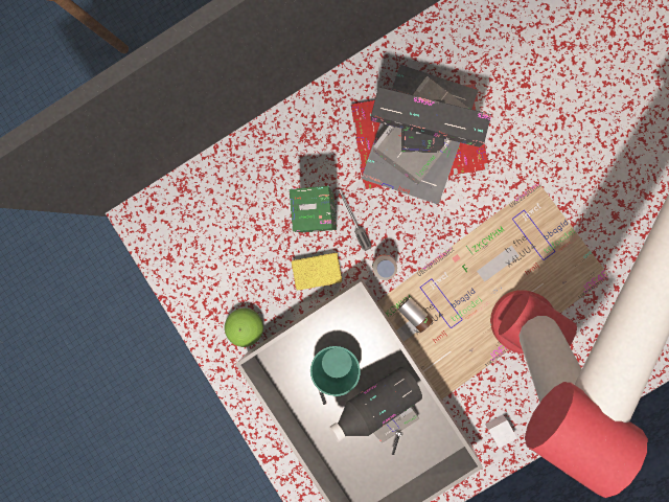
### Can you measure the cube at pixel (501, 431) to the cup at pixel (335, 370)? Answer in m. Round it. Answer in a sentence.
The cube at pixel (501, 431) and the cup at pixel (335, 370) are 0.3 metres apart.

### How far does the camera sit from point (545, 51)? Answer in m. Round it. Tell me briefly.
Point (545, 51) has a depth from the camera of 1.2 metres.

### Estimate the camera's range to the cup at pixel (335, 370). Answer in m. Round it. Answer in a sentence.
In camera coordinates, the cup at pixel (335, 370) has a depth of 1.2 metres.

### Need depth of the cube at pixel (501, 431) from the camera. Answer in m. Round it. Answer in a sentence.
The cube at pixel (501, 431) is at a depth of 1.2 metres.

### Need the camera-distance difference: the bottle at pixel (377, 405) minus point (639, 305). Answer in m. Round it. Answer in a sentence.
The additional distance from the camera to the bottle at pixel (377, 405), beyond point (639, 305), is 0.3 metres.

